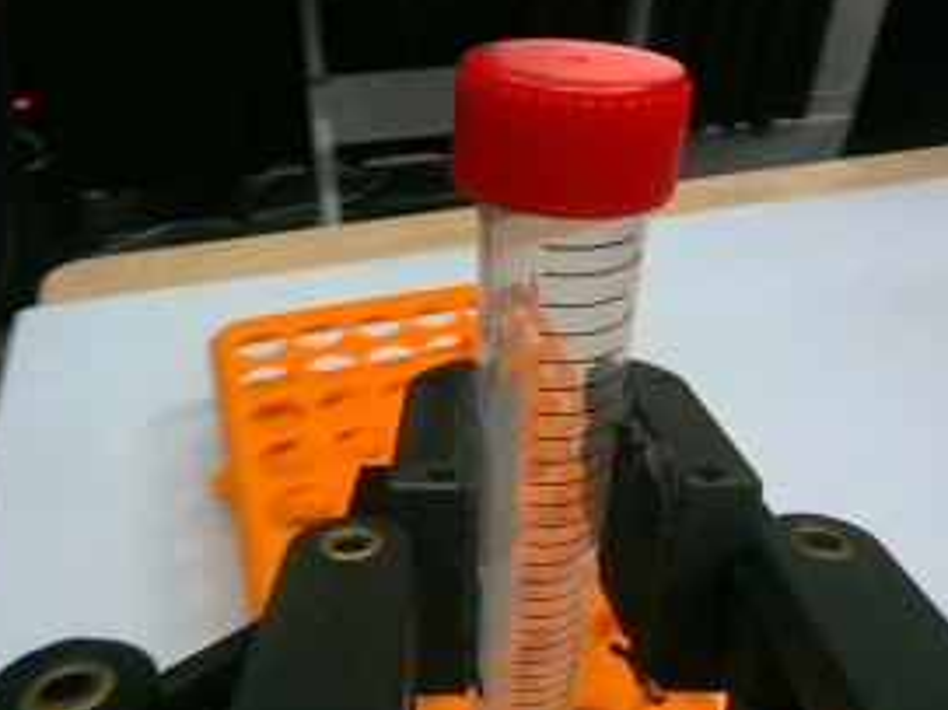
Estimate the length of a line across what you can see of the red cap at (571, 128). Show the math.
Actual size: about 1.9 cm
Opposite edges: (456, 118), (679, 139)
Apparent size = sqrt((679 - 456)^2 + (139 - 118)^2) = 224 px
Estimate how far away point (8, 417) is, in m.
0.32
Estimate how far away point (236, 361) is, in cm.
27.5
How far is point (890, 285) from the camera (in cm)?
42.9
